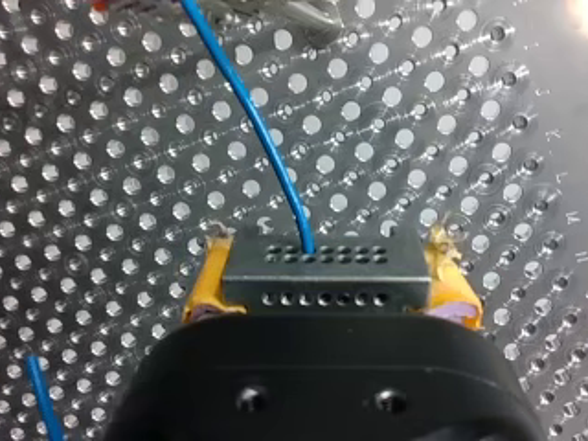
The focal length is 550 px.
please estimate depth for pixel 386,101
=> 25.6 cm
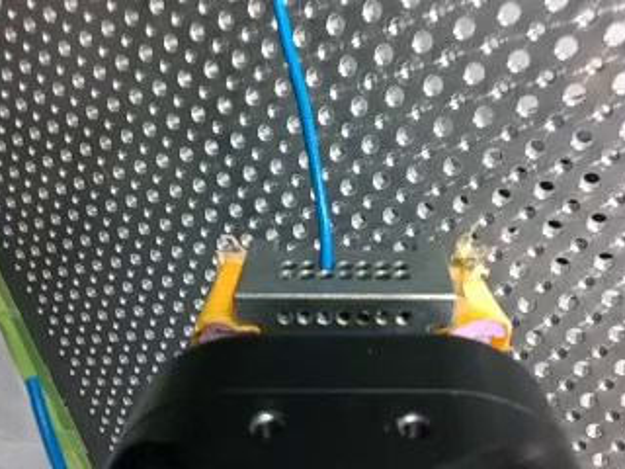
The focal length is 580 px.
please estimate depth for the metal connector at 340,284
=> 11.3 cm
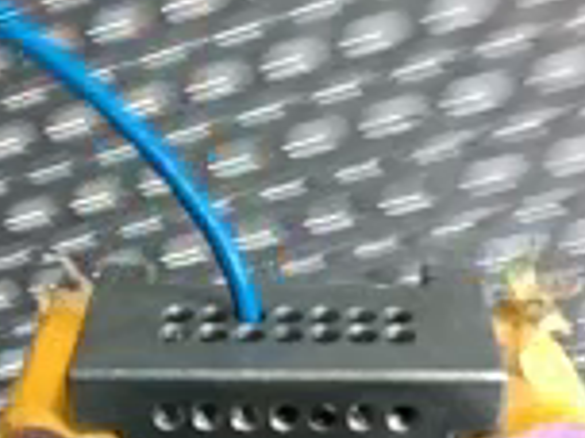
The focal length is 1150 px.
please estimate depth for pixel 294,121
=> 28.6 cm
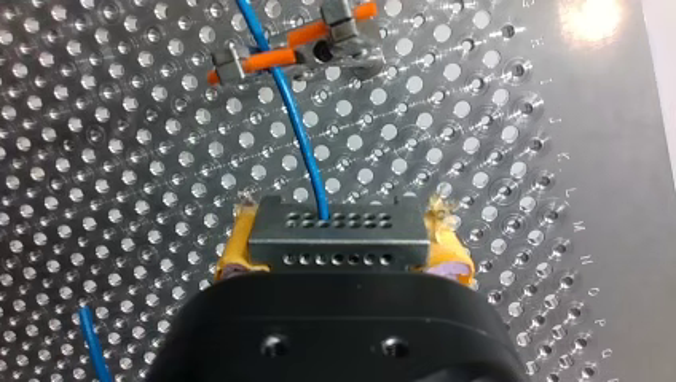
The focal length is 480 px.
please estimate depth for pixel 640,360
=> 27.7 cm
